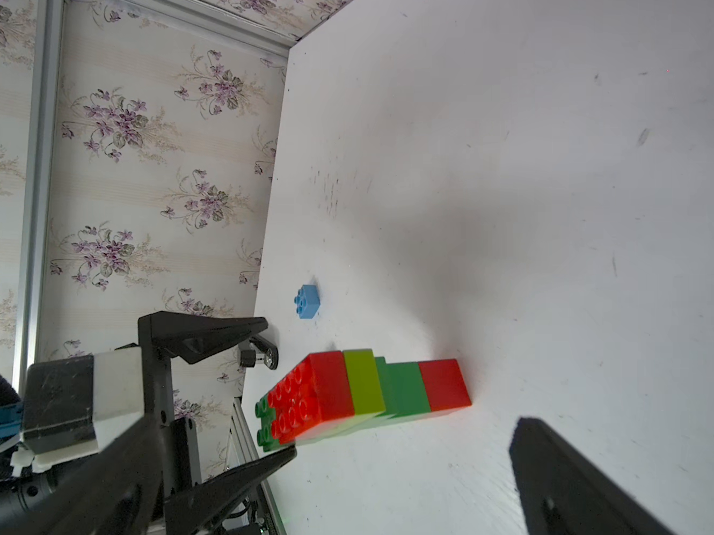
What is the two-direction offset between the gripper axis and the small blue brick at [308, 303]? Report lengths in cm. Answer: 3.5 centimeters left, 20.8 centimeters down
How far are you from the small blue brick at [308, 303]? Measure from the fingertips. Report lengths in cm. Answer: 39.4 centimeters
